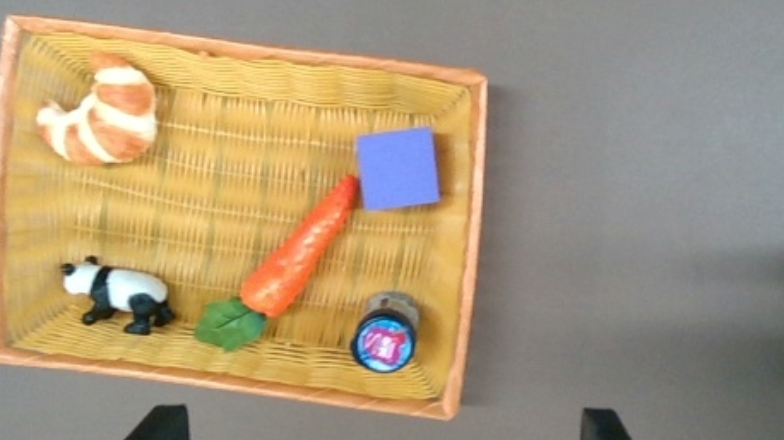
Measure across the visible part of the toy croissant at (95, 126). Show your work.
Physical size ≈ 9.5 cm
Endpoints: (65, 158), (143, 76)
Apparent size = √((143 − 65)² + (158 − 76)²) = 113 px
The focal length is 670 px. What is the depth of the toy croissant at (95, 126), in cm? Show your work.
Depth = focal length × physical size / apparent size = 670 × 9.5 / 113 = 56.3 cm
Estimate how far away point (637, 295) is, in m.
0.597
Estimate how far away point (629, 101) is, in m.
0.591
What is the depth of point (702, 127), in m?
0.592
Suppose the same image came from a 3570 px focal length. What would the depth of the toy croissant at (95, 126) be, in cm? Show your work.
Depth = focal length × physical size / apparent size = 3570 × 9.5 / 113 = 300.1 cm
